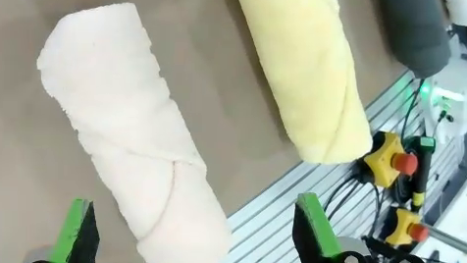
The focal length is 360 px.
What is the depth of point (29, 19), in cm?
24.8
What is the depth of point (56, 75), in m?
0.213
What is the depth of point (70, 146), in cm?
27.5
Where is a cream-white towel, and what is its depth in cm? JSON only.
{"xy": [123, 120], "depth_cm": 22.1}
